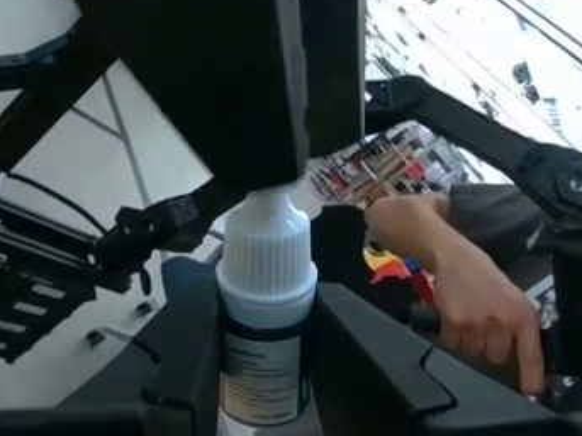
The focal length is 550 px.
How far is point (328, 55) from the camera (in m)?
0.103
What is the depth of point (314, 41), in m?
0.102
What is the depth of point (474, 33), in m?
4.008
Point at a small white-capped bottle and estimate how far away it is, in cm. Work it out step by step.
Position in the image: (267, 270)
Edges: (223, 306), (311, 306)
Apparent size = 311 - 223 = 88 px
Actual size ≈ 1.5 cm
Distance from the camera = focal length * actual size / apparent size = 550 * 1.5 / 88 = 9.4 cm
